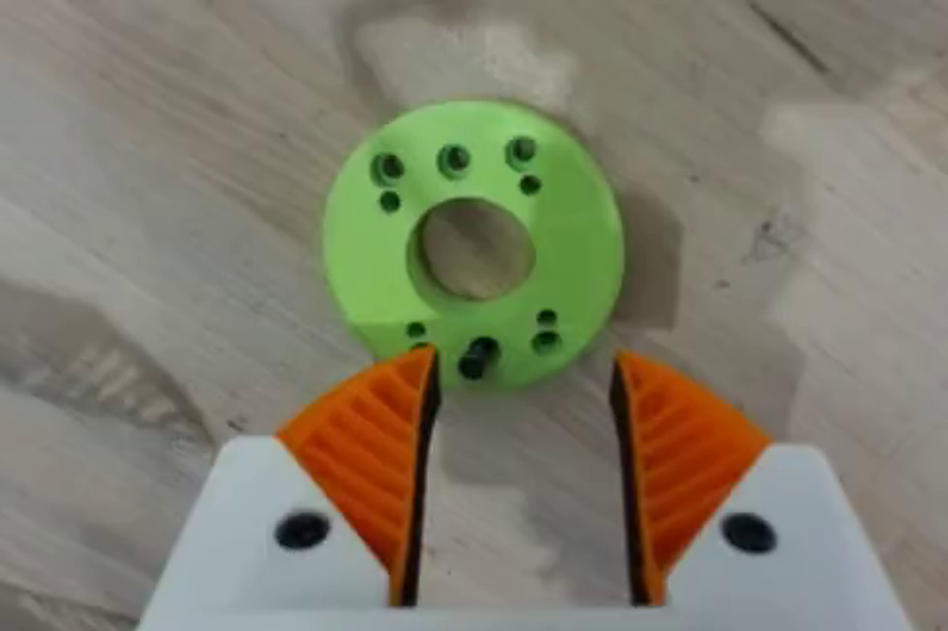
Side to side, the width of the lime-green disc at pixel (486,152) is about 9 cm.
